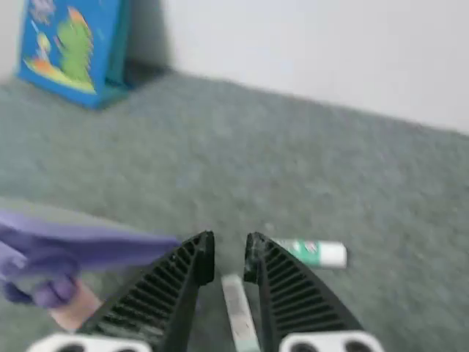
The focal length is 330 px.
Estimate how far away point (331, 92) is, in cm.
46.2
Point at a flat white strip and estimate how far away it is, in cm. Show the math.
Position in the image: (238, 316)
Edge pixels: (228, 316), (251, 311)
Size in pixels = sqrt((251 - 228)**2 + (316 - 311)**2) = 24 px
Physical size ~ 1.7 cm
Depth = focal length * physical size / size in pixels = 330 * 1.7 / 24 = 23.4 cm
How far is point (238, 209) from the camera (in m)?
0.344
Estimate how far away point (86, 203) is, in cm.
36.0
